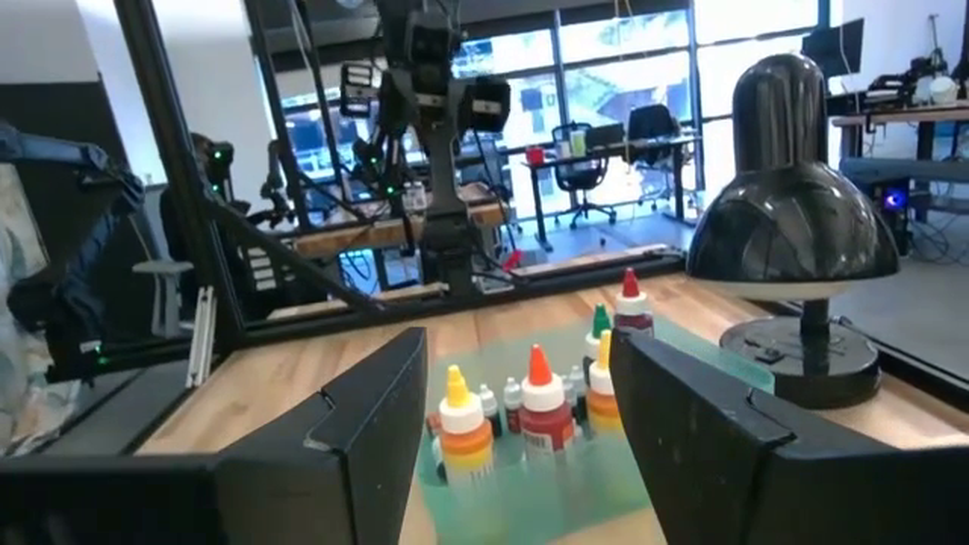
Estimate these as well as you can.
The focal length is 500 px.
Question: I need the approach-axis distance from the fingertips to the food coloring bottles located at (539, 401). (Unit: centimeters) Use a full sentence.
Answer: The forward distance from the fingertips along the gripper's pointing direction to the food coloring bottles located at (539, 401) is 17cm.

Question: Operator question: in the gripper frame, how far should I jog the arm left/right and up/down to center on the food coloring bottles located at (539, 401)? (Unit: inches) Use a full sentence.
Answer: To line the gripper up with the food coloring bottles located at (539, 401) in its own frame, it should move 1in to the right and 5in down.

